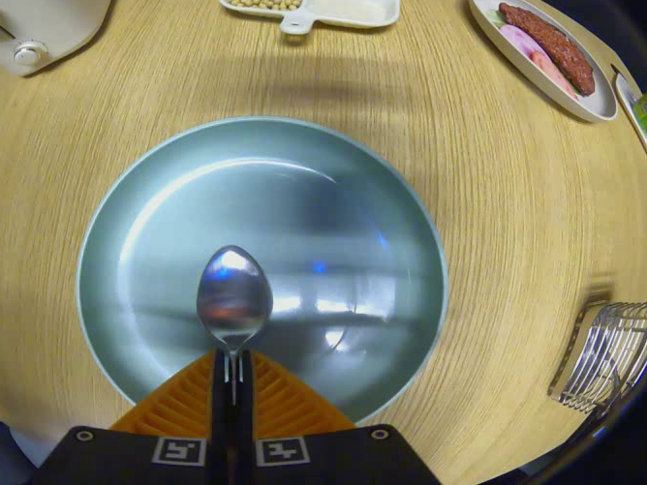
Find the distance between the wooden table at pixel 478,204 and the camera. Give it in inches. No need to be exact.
8 in
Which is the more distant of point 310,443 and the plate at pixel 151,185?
The plate at pixel 151,185
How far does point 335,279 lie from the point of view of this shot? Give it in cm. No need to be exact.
18 cm
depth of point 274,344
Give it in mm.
176 mm
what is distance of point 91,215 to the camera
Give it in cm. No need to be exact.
19 cm
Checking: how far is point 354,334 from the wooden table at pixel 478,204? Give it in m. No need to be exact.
0.13 m
